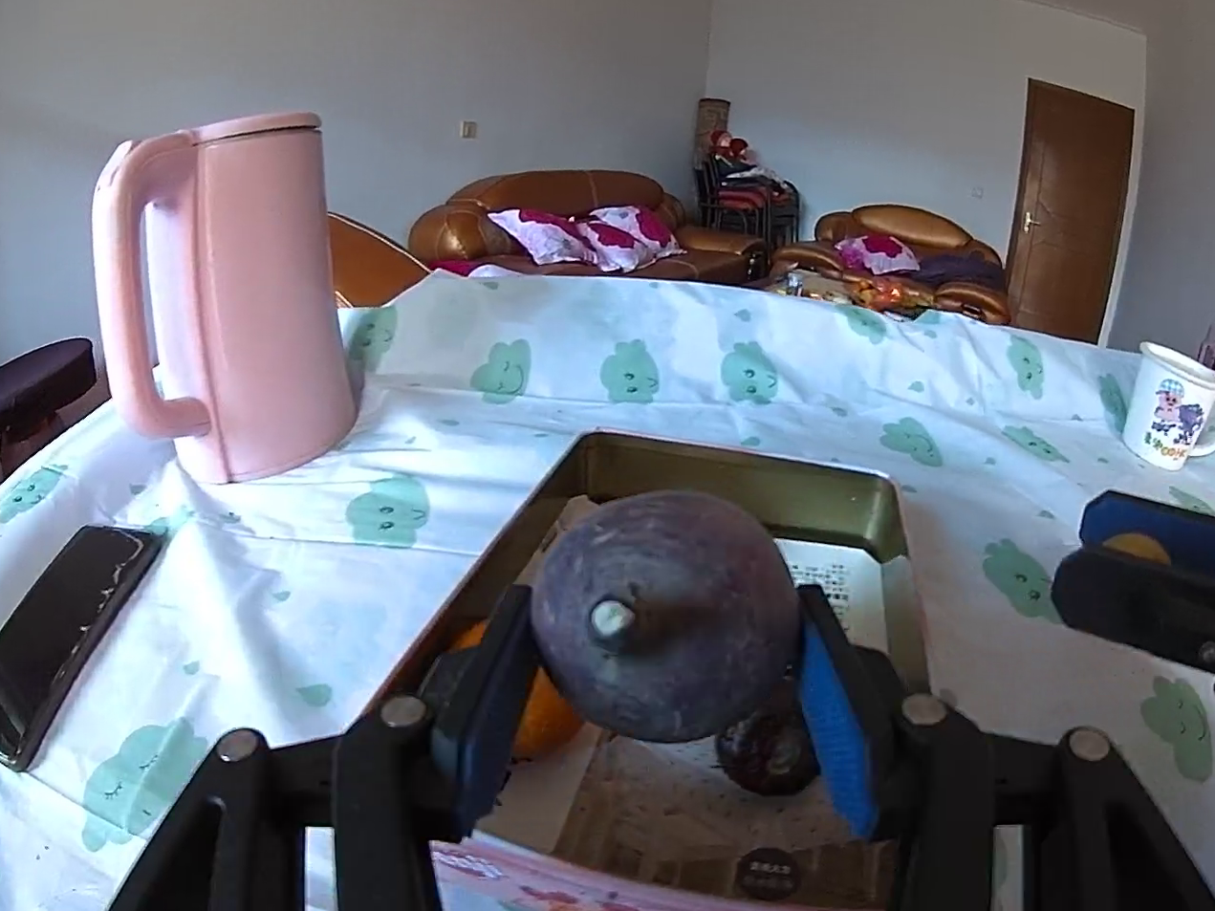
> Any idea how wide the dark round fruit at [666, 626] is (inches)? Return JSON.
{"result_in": 1.8}
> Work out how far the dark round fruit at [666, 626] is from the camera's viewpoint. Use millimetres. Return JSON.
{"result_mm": 88}
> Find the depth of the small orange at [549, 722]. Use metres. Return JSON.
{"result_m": 0.153}
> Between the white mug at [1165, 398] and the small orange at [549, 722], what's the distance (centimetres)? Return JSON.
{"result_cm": 53.7}
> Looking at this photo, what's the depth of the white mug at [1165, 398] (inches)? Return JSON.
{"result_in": 14.6}
